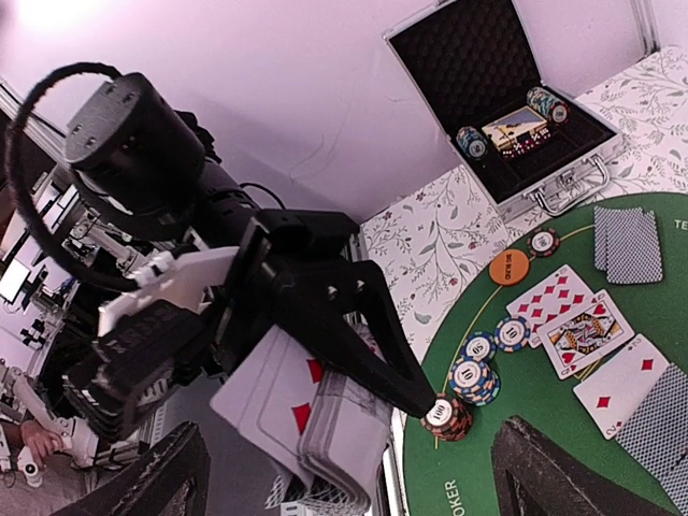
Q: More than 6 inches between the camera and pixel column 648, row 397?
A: yes
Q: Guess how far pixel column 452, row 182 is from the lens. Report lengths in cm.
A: 55.4 centimetres from the camera.
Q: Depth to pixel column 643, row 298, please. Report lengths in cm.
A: Estimated at 27.3 centimetres.
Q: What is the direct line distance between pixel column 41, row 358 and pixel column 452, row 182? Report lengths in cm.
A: They're about 346.4 centimetres apart.
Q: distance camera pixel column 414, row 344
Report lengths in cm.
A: 41.7 centimetres.
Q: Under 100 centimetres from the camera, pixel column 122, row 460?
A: yes
